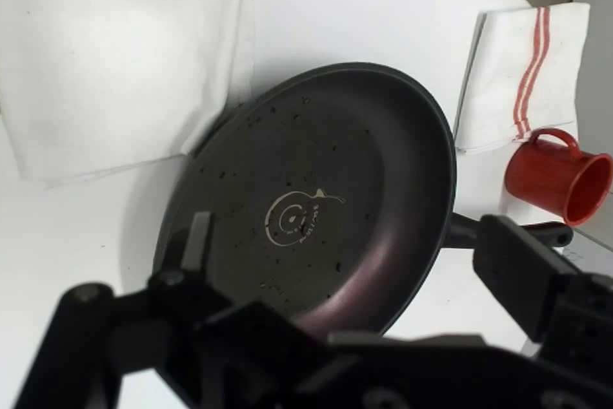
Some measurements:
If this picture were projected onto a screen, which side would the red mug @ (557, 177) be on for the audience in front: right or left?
right
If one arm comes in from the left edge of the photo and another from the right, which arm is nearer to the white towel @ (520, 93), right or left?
right
